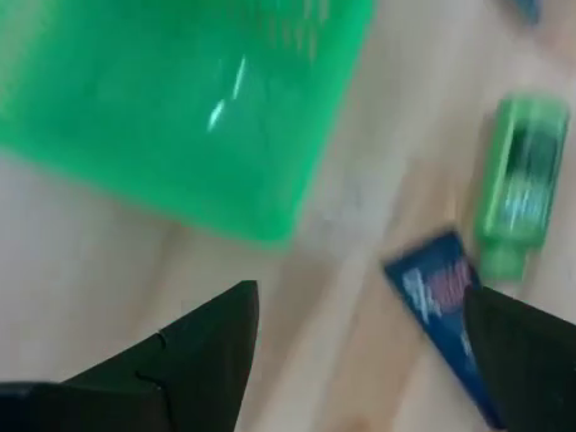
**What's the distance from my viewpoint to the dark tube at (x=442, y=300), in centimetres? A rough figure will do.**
21 cm.

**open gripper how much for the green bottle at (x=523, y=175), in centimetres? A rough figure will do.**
4 cm.

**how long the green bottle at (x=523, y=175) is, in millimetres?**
99 mm.

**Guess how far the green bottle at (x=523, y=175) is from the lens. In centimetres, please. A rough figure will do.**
20 cm.

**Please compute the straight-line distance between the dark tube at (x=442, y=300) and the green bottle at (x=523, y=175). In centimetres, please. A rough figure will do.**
8 cm.

